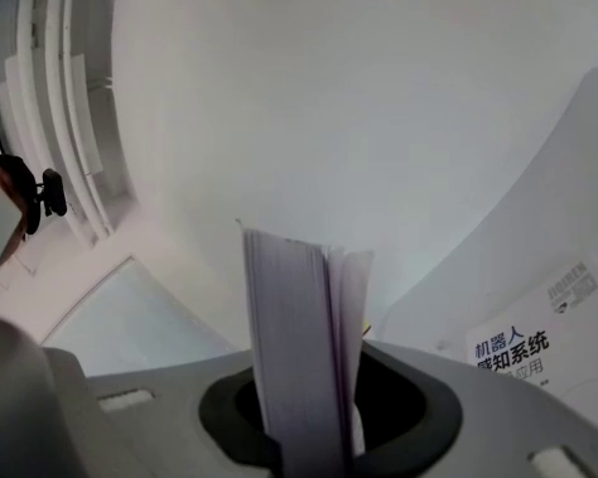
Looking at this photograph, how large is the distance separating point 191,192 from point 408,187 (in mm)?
608

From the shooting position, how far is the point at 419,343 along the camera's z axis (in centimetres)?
30.3

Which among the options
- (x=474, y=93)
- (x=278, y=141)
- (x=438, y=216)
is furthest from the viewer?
(x=278, y=141)

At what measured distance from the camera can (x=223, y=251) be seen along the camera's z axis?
0.654 meters

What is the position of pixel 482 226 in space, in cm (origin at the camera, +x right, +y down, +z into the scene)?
(34.0, -2.8, 25.8)

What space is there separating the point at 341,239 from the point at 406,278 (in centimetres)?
20.1

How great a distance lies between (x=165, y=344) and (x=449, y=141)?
1317 millimetres

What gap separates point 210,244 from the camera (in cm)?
65.8

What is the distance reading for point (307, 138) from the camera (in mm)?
351

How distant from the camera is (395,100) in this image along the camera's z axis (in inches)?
9.55

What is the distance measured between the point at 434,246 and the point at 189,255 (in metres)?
0.779

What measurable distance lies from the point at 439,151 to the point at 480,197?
117 millimetres

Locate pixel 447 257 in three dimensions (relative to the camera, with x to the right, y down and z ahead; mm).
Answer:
(322, 40, 338)

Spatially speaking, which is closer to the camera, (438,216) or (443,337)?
(443,337)

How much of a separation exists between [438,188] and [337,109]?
23.2cm

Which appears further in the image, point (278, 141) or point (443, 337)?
point (278, 141)

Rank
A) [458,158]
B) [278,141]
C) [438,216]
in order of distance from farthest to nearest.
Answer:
[278,141], [438,216], [458,158]

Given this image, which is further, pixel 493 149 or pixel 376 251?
pixel 376 251

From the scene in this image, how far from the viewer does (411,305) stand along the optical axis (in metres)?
0.402

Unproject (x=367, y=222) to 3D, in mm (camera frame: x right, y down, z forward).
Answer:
(149, -37, 397)

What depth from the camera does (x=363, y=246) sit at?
438 millimetres

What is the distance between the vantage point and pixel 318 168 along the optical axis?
1.238 feet

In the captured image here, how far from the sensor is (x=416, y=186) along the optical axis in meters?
0.303
